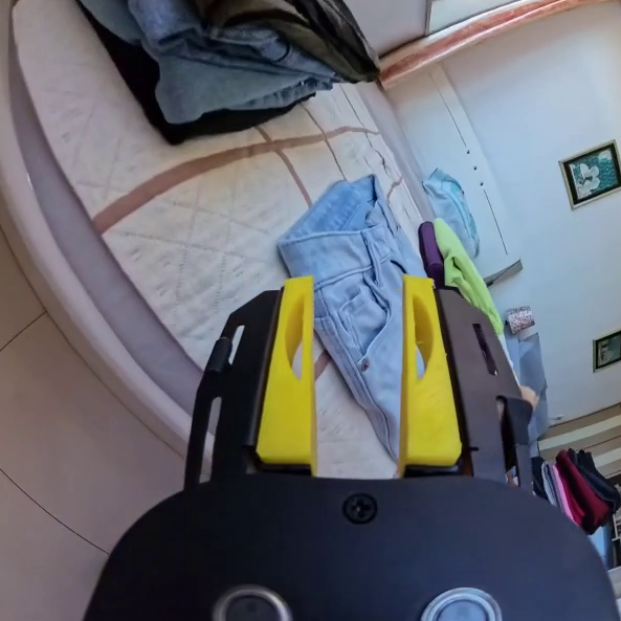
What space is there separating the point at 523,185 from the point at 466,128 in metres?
0.811

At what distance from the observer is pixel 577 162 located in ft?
5.879

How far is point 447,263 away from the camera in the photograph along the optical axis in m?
0.758

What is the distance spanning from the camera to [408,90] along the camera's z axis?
2.059 meters

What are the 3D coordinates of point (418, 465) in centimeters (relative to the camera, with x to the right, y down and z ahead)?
(2.5, 3.8, 6.2)

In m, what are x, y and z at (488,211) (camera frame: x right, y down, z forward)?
(1.757, -0.972, 2.429)

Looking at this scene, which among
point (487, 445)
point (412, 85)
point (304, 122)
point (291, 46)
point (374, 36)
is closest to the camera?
point (487, 445)

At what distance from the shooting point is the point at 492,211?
241.7 cm

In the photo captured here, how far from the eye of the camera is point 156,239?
213 mm

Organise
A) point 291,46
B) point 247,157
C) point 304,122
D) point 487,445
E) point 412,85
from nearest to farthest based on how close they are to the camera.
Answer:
point 487,445, point 291,46, point 247,157, point 304,122, point 412,85

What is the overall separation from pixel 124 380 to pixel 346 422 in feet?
0.781

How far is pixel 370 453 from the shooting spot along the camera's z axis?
333mm

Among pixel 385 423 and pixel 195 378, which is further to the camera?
pixel 385 423

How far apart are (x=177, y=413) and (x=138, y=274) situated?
0.146 metres

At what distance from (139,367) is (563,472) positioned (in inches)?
58.77

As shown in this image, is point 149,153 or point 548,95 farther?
point 548,95

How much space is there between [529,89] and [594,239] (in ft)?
5.682

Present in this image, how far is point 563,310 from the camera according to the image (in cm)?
267.4

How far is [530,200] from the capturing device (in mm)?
2220

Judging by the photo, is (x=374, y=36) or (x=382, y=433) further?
(x=374, y=36)

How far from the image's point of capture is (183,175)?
8.59 inches

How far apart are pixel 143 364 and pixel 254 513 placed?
0.244m

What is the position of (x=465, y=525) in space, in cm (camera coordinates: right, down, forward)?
(2.8, 4.2, 4.2)
